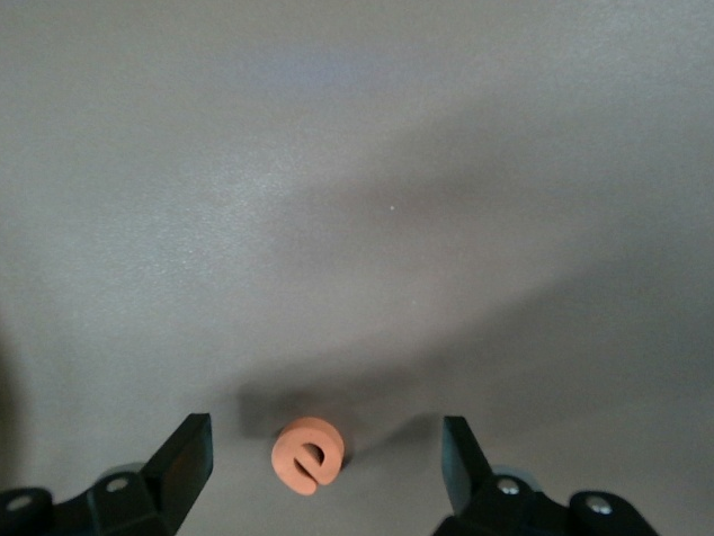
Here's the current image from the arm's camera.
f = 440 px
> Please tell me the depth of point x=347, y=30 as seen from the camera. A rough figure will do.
14 centimetres
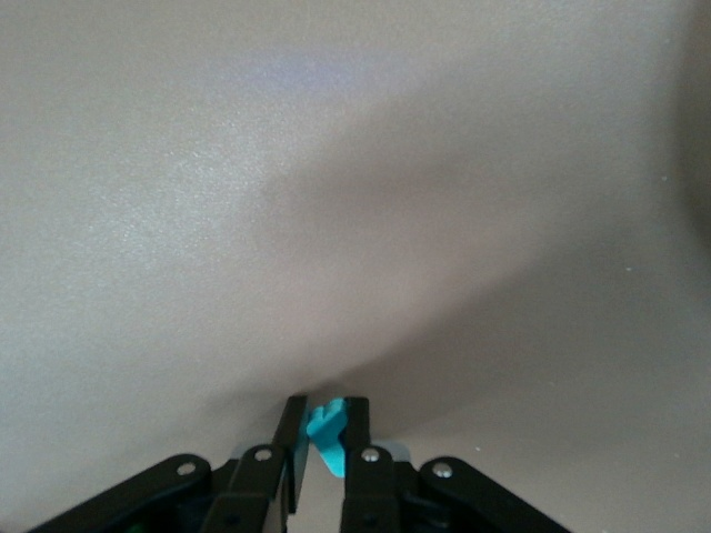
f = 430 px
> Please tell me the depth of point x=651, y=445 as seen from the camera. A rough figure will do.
16 centimetres
